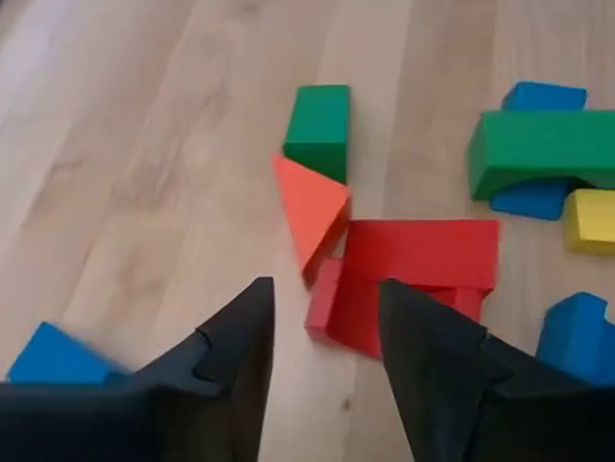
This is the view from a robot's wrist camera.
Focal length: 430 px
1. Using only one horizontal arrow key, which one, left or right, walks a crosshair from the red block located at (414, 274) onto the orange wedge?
left
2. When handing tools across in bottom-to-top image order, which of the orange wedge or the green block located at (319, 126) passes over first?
the orange wedge
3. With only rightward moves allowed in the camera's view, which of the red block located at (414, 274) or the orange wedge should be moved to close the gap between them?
the orange wedge
